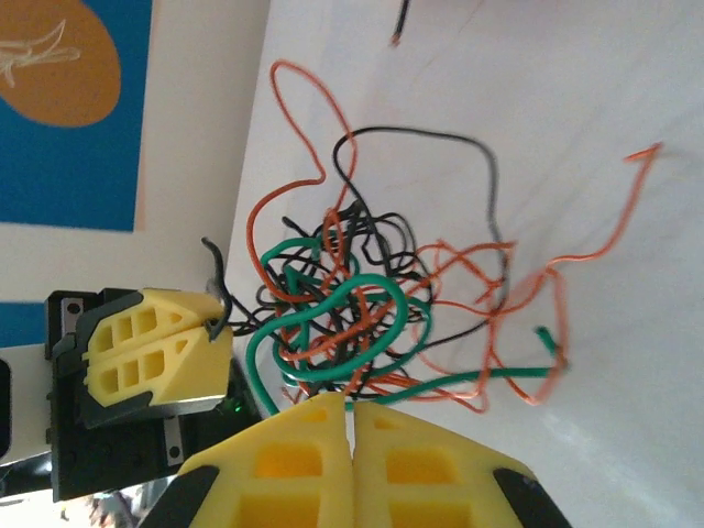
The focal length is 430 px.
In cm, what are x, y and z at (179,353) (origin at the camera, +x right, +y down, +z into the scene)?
(-6.8, 3.6, 17.3)

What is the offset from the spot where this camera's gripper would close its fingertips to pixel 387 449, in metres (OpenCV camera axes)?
(0.005, -0.004, -0.024)

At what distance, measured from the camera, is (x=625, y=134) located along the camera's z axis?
157 millimetres

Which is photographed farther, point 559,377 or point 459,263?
point 459,263

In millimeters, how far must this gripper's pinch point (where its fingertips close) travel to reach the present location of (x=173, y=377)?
105

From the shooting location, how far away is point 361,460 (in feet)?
0.216

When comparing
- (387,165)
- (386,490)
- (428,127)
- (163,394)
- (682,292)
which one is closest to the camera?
(386,490)

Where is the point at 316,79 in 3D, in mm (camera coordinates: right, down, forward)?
(-31, -171, 400)

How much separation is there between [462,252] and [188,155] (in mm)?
554

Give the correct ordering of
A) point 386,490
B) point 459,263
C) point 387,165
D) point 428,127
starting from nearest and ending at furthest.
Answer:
point 386,490 → point 459,263 → point 428,127 → point 387,165

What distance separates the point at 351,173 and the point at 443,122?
0.101m

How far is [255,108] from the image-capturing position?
0.562m

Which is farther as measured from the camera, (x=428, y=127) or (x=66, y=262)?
(x=66, y=262)

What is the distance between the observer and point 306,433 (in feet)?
0.243

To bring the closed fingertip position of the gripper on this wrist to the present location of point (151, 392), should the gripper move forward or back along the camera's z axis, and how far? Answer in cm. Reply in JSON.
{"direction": "forward", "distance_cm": 7.8}

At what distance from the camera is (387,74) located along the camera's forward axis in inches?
11.70

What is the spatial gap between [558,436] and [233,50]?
0.648m

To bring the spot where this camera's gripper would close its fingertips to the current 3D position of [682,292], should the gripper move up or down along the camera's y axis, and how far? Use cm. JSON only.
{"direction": "up", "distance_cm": 2.5}

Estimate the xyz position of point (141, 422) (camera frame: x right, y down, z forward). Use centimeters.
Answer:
(-10.3, 7.9, 21.2)

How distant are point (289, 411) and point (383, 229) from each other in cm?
21.9

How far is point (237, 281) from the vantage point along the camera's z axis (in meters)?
0.600

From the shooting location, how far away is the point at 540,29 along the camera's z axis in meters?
0.191

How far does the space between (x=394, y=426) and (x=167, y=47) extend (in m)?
0.662

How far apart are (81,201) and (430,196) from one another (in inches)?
22.41

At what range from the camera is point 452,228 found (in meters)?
0.233

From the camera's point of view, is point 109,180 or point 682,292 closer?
point 682,292

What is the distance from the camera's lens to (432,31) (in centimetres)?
25.6
